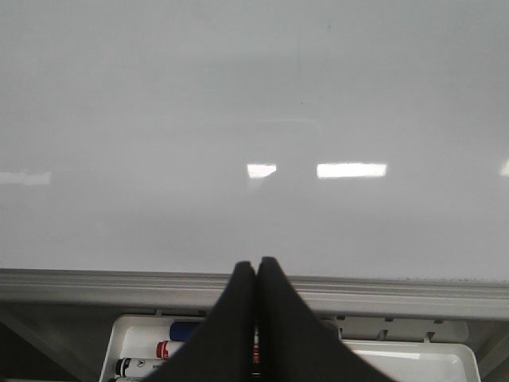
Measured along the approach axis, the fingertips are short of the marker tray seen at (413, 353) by 17 centimeters.
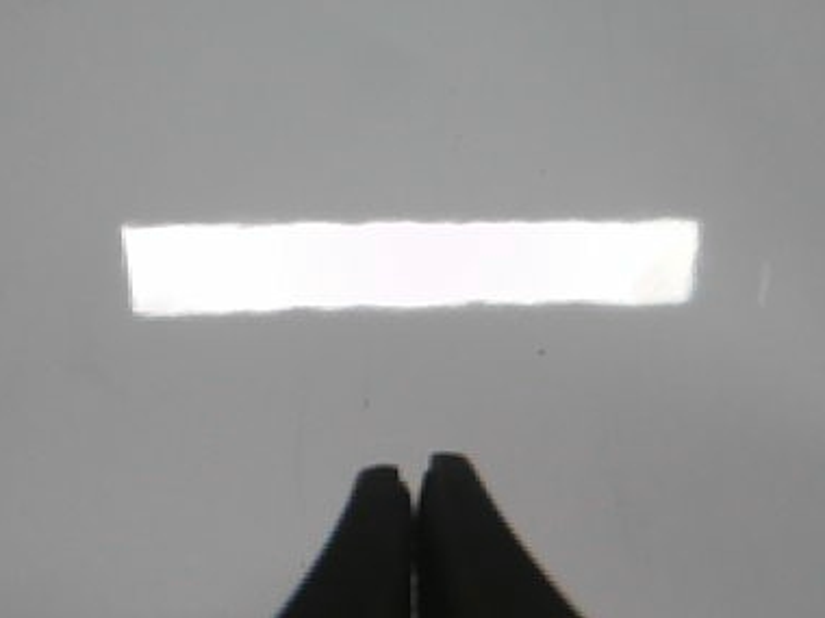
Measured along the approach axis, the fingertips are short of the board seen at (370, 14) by 22 centimeters.
